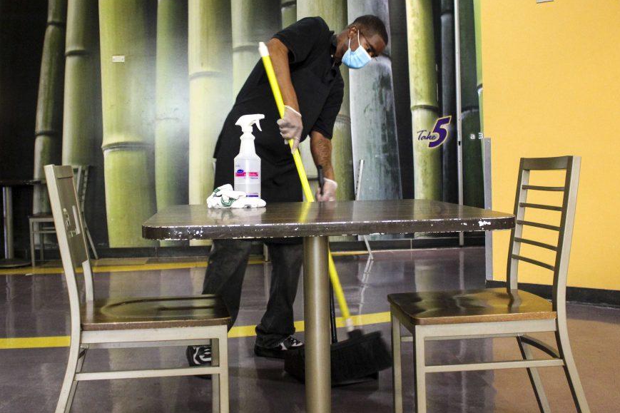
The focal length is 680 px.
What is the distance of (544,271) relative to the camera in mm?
4346

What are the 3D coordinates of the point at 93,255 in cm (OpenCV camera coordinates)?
(-203, 46, 626)

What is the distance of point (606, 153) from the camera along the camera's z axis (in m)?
4.06

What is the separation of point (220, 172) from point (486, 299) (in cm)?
113

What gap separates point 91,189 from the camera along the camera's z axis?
626 cm

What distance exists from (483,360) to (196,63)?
4.26 meters

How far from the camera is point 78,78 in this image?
20.3 ft

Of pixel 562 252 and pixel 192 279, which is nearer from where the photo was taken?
pixel 562 252

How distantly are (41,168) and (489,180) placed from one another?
4.15 m

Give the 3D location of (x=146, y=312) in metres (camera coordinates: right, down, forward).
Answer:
(-0.43, 0.28, 1.77)

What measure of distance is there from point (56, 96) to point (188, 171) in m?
1.43

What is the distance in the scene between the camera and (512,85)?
4332 mm

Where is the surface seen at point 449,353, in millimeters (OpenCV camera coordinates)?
(601, 636, 3013)

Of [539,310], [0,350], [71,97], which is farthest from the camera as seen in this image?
[71,97]

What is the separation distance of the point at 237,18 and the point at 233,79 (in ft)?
1.88

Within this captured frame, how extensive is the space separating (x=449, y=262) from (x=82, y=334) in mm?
4529

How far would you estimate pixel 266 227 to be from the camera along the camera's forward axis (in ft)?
4.64

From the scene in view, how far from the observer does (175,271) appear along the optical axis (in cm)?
554

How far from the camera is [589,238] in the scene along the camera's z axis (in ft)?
13.6

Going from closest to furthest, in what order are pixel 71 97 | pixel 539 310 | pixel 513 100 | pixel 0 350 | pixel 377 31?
pixel 539 310
pixel 377 31
pixel 0 350
pixel 513 100
pixel 71 97

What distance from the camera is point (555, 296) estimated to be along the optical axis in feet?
6.04

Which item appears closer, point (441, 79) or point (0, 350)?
point (0, 350)

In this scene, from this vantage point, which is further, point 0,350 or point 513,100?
point 513,100
